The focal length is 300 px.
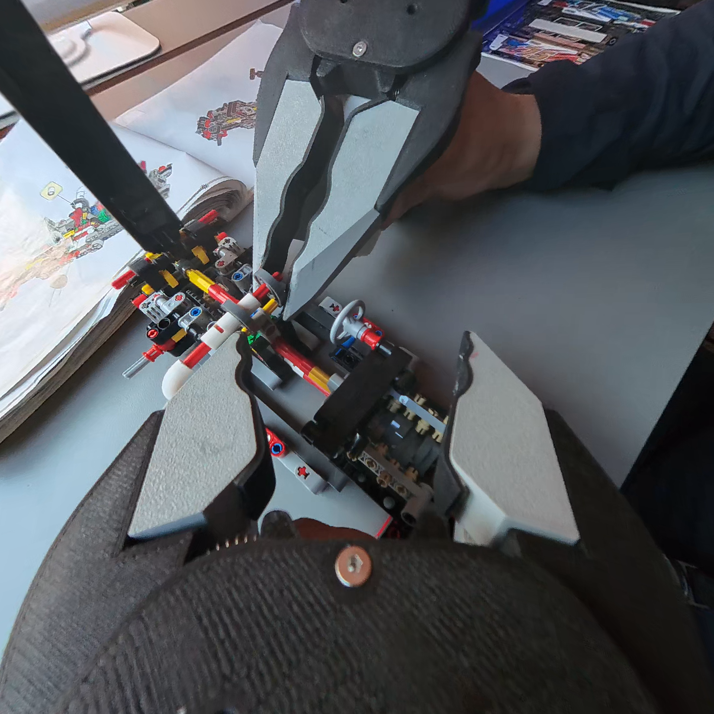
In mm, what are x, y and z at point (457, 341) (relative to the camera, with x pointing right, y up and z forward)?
(63, 10, 188)

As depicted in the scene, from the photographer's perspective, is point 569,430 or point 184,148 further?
point 184,148

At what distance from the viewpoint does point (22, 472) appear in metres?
0.166

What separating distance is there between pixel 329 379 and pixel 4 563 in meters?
0.184

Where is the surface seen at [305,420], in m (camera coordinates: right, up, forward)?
(-0.029, -0.036, 0.171)

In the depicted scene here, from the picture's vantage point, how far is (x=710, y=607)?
153 millimetres

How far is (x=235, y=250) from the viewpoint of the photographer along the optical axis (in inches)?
7.02

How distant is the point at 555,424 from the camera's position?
82mm

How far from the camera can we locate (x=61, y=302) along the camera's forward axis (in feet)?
0.632

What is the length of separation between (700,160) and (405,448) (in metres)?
0.344

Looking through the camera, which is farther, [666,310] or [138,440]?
[666,310]

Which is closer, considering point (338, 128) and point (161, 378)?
point (338, 128)

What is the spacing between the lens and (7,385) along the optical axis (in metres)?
0.171

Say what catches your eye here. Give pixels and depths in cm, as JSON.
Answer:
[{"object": "red-and-white axle", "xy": [216, 332], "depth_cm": 12.6}, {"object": "model", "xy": [359, 398], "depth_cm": 12.3}]

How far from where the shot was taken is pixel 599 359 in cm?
17.8

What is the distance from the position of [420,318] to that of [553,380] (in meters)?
0.086

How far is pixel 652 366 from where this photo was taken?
17.5cm

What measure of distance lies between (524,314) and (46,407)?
302mm
